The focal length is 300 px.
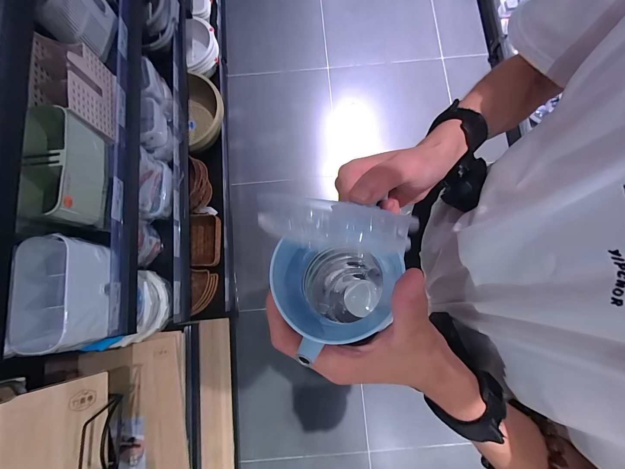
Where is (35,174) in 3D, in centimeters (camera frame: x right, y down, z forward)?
(-51.0, -11.1, 55.8)

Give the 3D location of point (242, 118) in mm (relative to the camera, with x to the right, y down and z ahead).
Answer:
(-348, -580, 1517)

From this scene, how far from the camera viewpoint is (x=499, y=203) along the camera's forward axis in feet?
0.789

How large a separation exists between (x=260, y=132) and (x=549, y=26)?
4.646 feet

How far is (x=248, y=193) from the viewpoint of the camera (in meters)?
1.479

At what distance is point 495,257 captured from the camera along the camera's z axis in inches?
9.84

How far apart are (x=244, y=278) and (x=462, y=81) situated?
1.520m

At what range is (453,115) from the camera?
11.30 inches

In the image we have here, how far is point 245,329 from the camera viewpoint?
1302mm

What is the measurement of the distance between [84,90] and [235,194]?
85.4 cm

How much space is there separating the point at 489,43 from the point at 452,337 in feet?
6.218

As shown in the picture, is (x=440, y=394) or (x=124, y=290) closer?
(x=440, y=394)

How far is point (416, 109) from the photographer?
1.668m

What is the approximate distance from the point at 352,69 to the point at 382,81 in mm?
172

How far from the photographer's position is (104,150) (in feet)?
2.186

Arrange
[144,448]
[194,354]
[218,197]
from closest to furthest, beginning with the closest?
1. [144,448]
2. [194,354]
3. [218,197]

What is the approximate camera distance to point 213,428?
3.760ft

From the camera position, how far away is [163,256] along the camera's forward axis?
0.972 meters

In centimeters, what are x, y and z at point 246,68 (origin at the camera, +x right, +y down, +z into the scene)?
(-39.0, -97.9, 178.7)

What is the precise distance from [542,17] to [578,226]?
0.681 feet

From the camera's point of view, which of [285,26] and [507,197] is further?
[285,26]

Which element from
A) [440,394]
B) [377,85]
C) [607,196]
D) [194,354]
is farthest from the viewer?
[377,85]

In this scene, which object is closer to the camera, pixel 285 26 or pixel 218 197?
pixel 218 197
